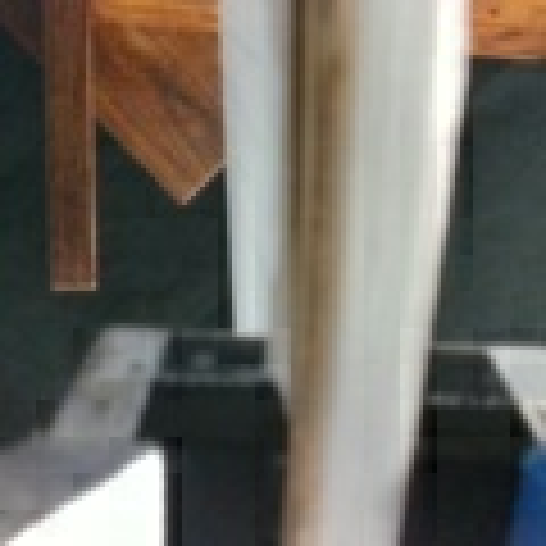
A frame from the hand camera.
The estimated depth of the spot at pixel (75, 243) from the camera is 0.21 m.
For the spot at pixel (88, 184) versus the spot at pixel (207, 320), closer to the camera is the spot at pixel (88, 184).
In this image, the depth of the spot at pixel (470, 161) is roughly 0.60 m.
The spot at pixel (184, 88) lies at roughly 0.36 m from the camera.
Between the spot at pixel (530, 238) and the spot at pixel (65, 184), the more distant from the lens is the spot at pixel (530, 238).
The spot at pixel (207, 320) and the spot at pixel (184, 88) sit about 0.34 m from each other.
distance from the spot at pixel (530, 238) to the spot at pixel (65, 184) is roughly 0.50 m
